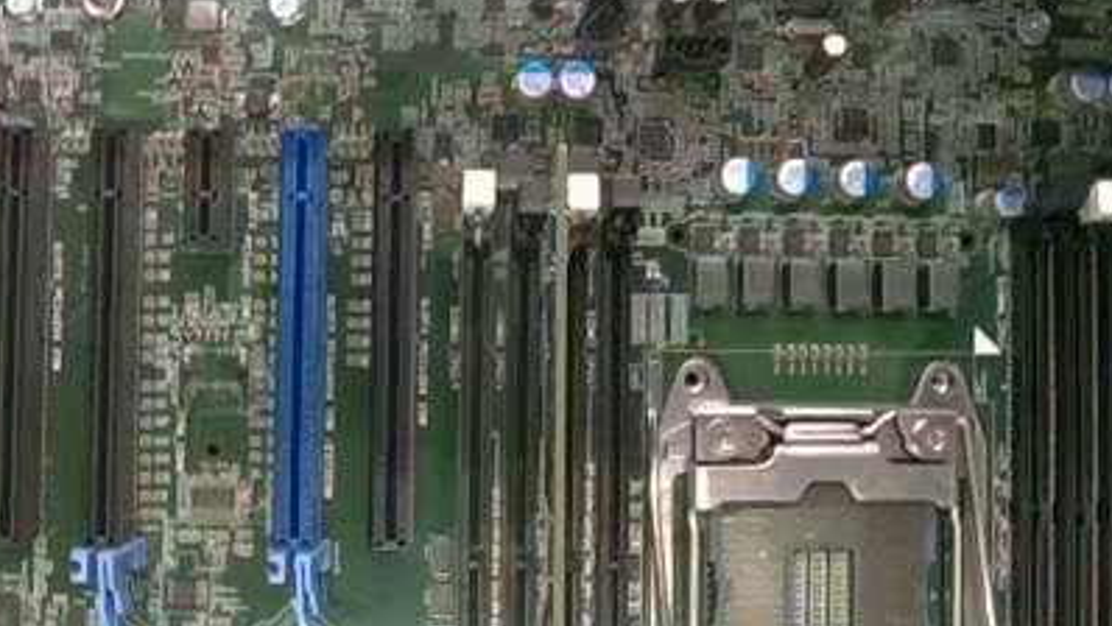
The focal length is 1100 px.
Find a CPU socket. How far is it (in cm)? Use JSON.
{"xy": [825, 582], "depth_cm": 24.4}
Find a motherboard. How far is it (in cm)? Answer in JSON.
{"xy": [317, 350], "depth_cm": 24.1}
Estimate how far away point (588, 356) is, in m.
0.245
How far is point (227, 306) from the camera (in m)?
0.245
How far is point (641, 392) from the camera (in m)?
0.246
